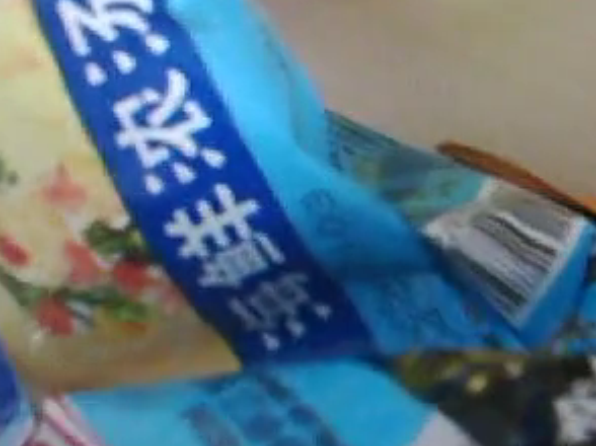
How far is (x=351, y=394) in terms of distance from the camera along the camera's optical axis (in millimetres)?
86

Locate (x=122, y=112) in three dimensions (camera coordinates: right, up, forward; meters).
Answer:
(-0.019, 0.012, 0.110)

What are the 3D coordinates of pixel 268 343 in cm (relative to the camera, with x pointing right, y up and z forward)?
(-0.3, -1.4, 11.6)

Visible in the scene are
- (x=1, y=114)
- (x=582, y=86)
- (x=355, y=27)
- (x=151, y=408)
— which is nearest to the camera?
(x=151, y=408)

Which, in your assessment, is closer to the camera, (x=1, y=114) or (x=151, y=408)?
(x=151, y=408)

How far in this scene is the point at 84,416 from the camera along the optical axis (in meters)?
0.099

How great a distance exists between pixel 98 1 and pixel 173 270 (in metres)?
0.031

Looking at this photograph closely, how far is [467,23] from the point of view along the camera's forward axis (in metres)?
0.207

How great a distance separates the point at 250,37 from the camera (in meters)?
0.113

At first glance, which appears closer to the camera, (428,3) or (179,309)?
(179,309)

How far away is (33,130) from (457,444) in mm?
62

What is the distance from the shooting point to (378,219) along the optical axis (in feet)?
0.359

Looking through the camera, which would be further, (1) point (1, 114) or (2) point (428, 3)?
(2) point (428, 3)

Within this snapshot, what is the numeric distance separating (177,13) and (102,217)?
24mm

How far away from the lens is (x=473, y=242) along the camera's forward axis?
0.112 metres

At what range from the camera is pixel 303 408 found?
0.088 m

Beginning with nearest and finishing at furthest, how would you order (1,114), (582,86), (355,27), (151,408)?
1. (151,408)
2. (1,114)
3. (582,86)
4. (355,27)

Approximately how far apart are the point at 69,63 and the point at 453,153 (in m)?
0.109

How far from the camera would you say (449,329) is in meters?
0.112

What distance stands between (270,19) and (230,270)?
13.5 cm

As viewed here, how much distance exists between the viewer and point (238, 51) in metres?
0.110

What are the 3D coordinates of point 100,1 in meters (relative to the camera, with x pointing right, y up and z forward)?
(-0.021, 0.024, 0.111)

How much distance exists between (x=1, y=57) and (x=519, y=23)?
0.118 metres
